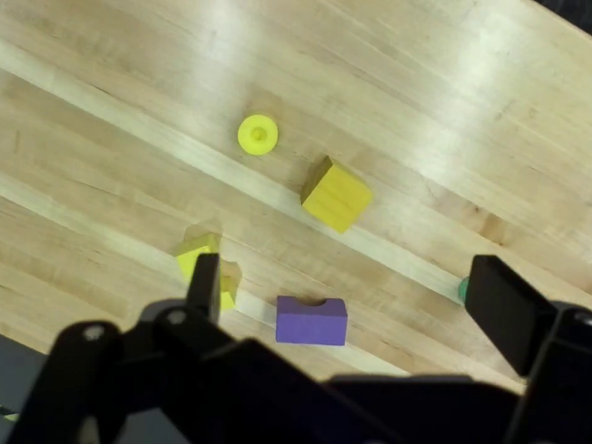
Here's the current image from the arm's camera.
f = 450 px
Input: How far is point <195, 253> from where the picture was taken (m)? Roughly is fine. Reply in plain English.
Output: Point <195, 253> is at a depth of 0.46 m.
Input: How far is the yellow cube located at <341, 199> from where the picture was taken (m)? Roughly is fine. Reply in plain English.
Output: The yellow cube located at <341, 199> is at a depth of 0.43 m.
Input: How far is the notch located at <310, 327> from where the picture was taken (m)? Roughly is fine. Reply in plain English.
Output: The notch located at <310, 327> is at a depth of 0.49 m.
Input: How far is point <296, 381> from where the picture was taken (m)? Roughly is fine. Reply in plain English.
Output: Point <296, 381> is at a depth of 0.09 m.
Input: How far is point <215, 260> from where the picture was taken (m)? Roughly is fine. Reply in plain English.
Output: Point <215, 260> is at a depth of 0.15 m.
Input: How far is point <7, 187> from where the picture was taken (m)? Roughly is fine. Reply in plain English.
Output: Point <7, 187> is at a depth of 0.47 m.
